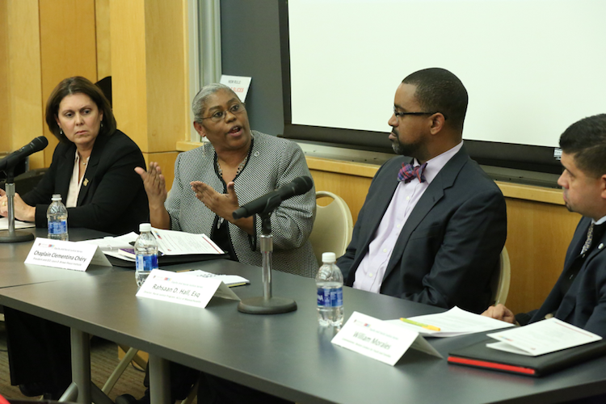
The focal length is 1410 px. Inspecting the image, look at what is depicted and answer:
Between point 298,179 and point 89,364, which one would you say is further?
point 89,364

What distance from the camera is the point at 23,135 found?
11.6 meters

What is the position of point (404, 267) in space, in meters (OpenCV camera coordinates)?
(0.34, 0.22, 4.71)

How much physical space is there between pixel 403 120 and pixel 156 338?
1967 millimetres

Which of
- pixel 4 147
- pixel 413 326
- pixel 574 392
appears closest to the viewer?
pixel 574 392

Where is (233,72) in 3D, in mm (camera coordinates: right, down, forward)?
(-445, -835, 9102)

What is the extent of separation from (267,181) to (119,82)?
12.9ft

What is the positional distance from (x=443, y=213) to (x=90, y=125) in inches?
105

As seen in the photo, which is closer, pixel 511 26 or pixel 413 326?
pixel 413 326

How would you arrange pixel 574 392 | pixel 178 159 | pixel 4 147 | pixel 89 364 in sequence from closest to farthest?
pixel 574 392 → pixel 89 364 → pixel 178 159 → pixel 4 147

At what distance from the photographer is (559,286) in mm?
3949

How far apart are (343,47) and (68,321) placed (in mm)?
3882

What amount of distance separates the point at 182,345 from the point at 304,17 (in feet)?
15.6

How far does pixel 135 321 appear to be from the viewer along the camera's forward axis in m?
3.48

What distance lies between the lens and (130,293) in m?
4.04

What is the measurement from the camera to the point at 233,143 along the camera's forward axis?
5.84 meters

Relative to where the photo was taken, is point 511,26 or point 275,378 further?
point 511,26

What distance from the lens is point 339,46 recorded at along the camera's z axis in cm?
727

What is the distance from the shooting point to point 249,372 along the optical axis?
274cm

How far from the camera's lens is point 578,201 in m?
3.61

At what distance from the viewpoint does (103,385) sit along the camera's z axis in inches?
261

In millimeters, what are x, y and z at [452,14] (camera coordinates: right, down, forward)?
(638, -796, 6012)

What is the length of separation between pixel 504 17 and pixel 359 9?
4.85 feet
